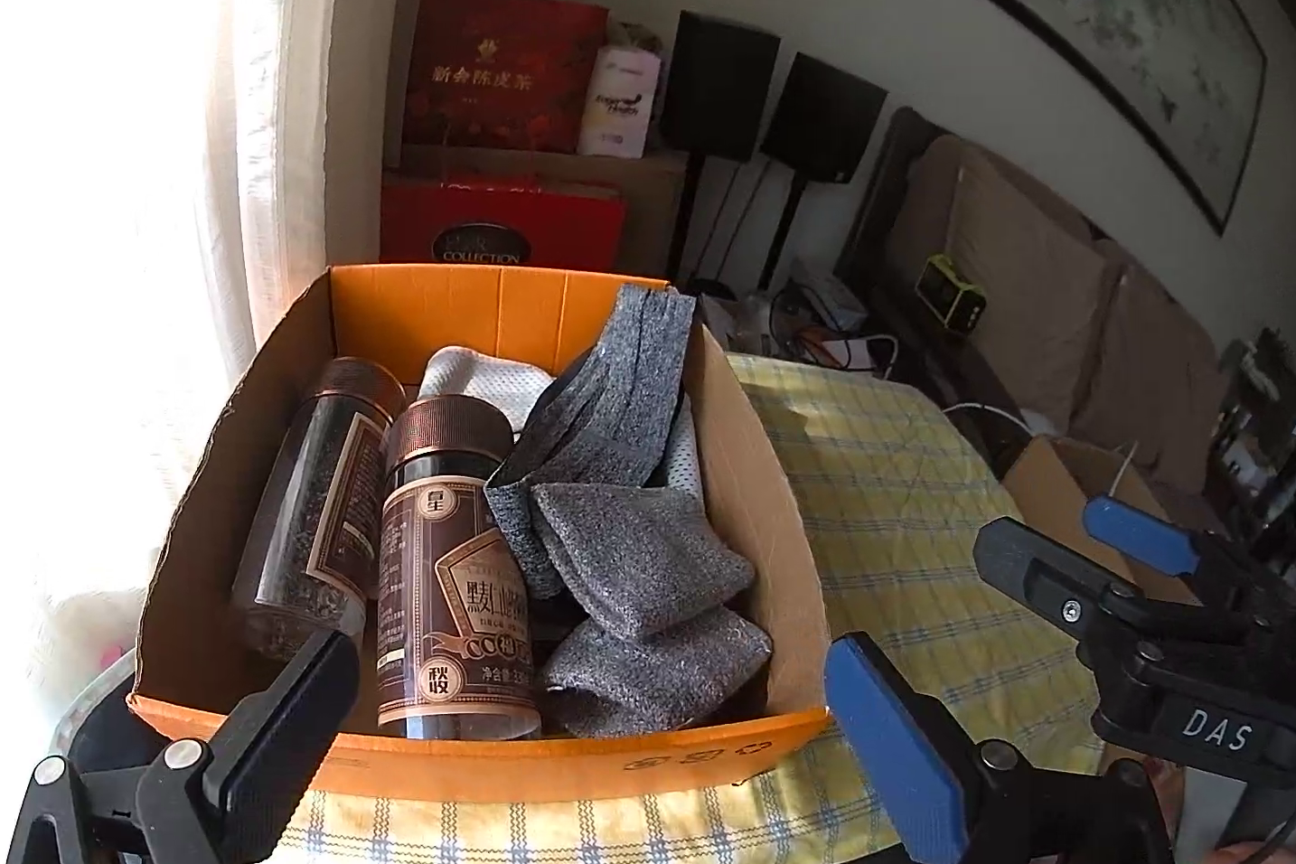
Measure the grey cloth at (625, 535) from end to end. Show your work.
True size ≈ 7.3 cm
Opposite edges: (584, 483), (692, 618)
Size in the image = √((692 − 584)² + (618 − 483)²) = 173 px
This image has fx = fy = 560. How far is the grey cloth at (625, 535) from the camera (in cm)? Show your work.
Depth = focal length × true size / size in the image = 560 × 7.3 / 173 = 23.6 cm
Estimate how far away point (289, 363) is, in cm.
28.5
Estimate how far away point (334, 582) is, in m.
0.210
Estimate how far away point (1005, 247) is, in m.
0.803
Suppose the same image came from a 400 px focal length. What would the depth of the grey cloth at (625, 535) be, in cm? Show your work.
Depth = focal length × true size / size in the image = 400 × 7.3 / 173 = 16.9 cm
